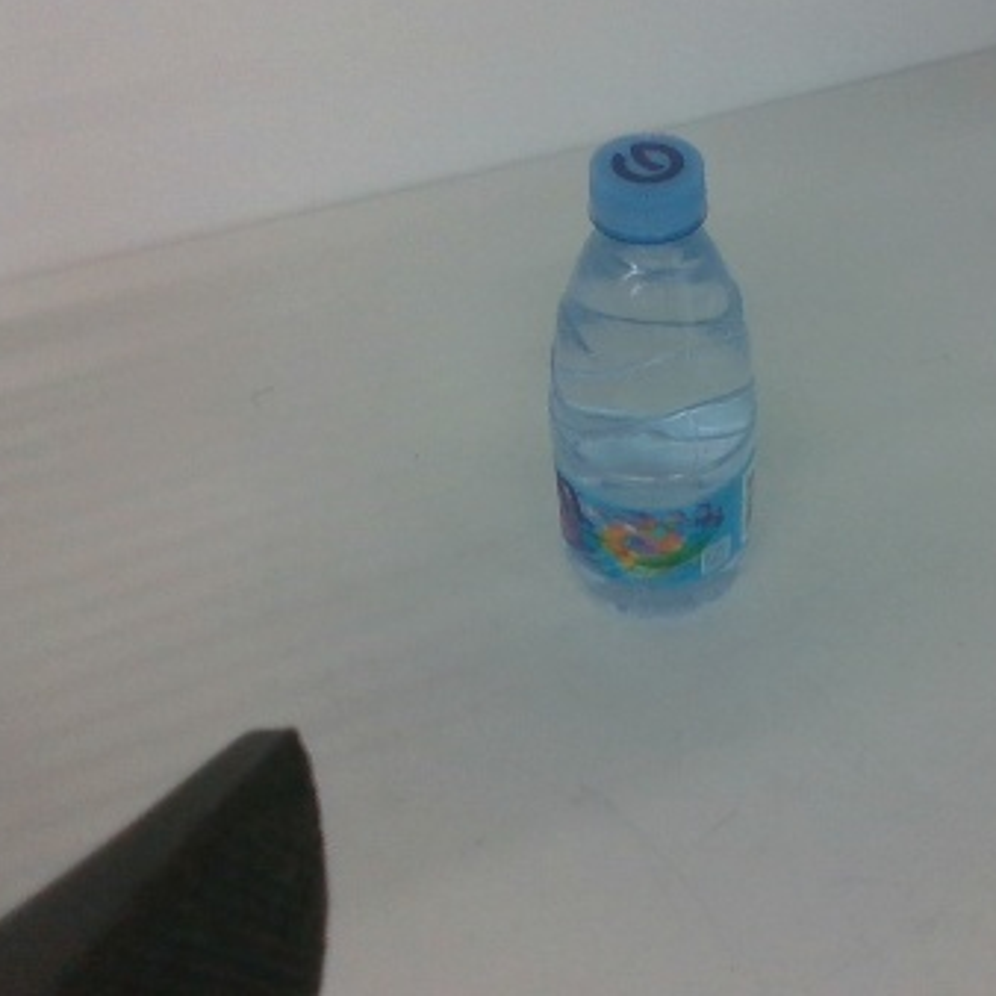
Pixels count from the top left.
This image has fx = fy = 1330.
Do you know how wide the bottle is?
=> 6.2 centimeters
Please tell me the depth of the bottle as seen from the camera.
=> 39.9 centimeters
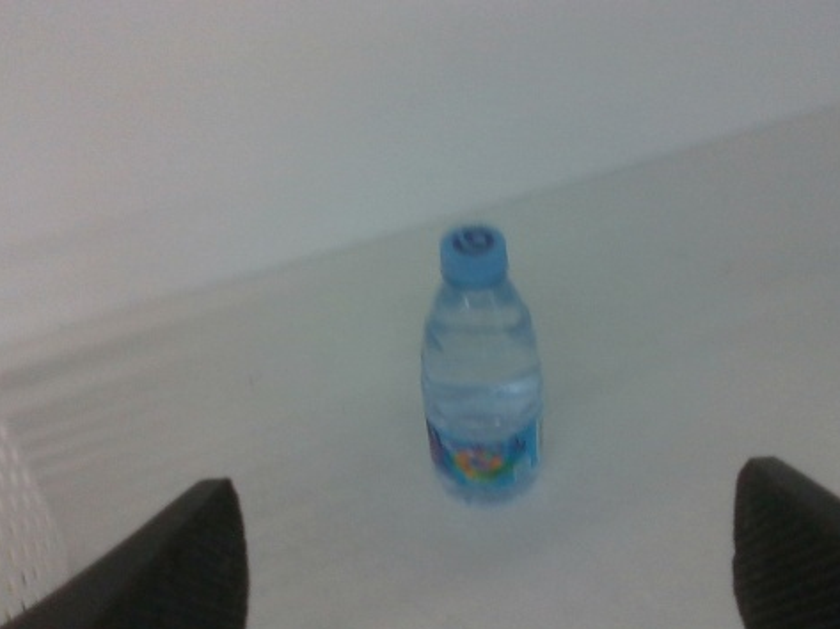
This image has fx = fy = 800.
Please tell me the depth of the bottle as seen from the camera.
=> 41.5 centimeters
